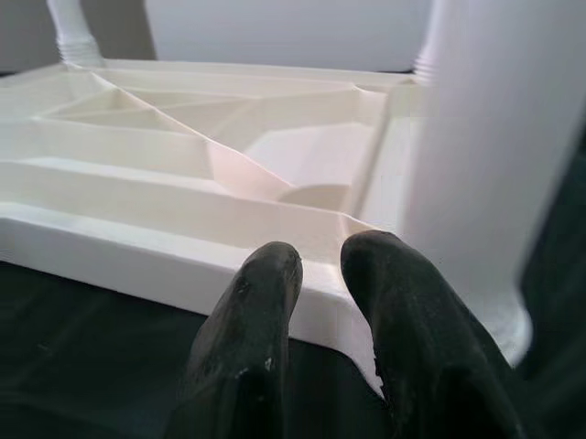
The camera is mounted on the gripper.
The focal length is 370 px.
Query: The spot at pixel (108, 308) and the spot at pixel (445, 291): which one is nearer to the camera?
Result: The spot at pixel (108, 308) and the spot at pixel (445, 291) differ in depth, and the closer of them is the spot at pixel (445, 291).
Query: How far is it from the spot at pixel (354, 260) over to the spot at pixel (108, 308)? No need to be exact.
Result: The spot at pixel (354, 260) and the spot at pixel (108, 308) are 14 cm apart.
Query: Estimate depth: the spot at pixel (32, 399). No need to be exact.
Result: The spot at pixel (32, 399) appears at a camera distance of 14 cm.
Query: How much distance lies between the spot at pixel (445, 291) and the spot at pixel (32, 399), point to point? No need to be exact.
Result: Taking depth into account, the spot at pixel (445, 291) and the spot at pixel (32, 399) are 16 cm apart.
Query: does the spot at pixel (76, 296) sit further than 30 cm away from the lens
Result: No.
Query: Compute the depth of the spot at pixel (27, 211) in camera coordinates. No need to be exact.
Result: The depth at the spot at pixel (27, 211) is 18 cm.
